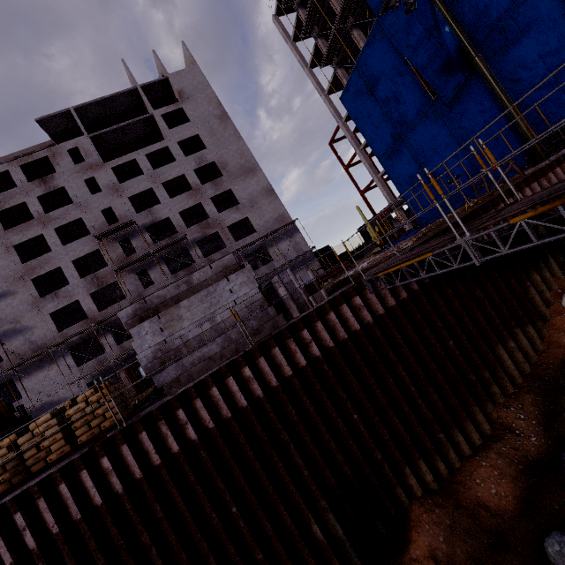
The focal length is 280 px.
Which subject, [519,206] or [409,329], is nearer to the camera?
[519,206]

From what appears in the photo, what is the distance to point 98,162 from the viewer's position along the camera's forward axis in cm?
3184

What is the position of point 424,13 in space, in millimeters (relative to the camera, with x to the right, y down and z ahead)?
(9491, -18005, 18922)

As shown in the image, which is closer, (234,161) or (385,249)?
(385,249)

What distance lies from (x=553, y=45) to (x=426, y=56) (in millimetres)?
7575

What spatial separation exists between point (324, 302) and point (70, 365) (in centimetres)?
3013

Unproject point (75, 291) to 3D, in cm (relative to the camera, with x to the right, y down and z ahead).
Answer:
(-2132, 95, 2909)

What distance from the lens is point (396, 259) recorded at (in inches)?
321

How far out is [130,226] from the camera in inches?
1216

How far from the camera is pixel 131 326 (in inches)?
347

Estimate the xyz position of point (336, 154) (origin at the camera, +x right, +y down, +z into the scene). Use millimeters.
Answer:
(7297, -17264, 37969)

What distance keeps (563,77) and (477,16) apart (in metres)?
6.27

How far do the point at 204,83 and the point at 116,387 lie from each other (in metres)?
39.8

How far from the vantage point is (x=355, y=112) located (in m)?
28.8

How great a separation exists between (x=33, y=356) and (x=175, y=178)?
74.9 feet

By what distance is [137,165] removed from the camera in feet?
114

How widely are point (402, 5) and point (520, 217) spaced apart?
81.5ft

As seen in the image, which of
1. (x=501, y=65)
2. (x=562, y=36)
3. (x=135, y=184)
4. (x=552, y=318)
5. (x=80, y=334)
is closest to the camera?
(x=552, y=318)

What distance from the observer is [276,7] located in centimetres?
3403

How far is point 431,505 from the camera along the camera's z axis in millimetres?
7770

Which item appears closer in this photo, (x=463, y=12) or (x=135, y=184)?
(x=463, y=12)

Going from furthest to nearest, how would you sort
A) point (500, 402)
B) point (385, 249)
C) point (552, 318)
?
point (385, 249), point (552, 318), point (500, 402)

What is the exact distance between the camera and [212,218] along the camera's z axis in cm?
3303
